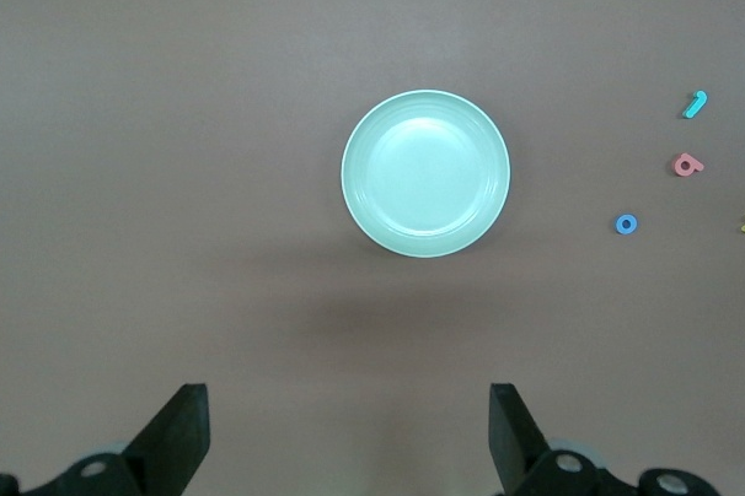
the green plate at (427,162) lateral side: right
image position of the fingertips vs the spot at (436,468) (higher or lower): higher
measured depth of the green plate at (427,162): 58cm
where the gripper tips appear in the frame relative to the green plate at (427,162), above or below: below
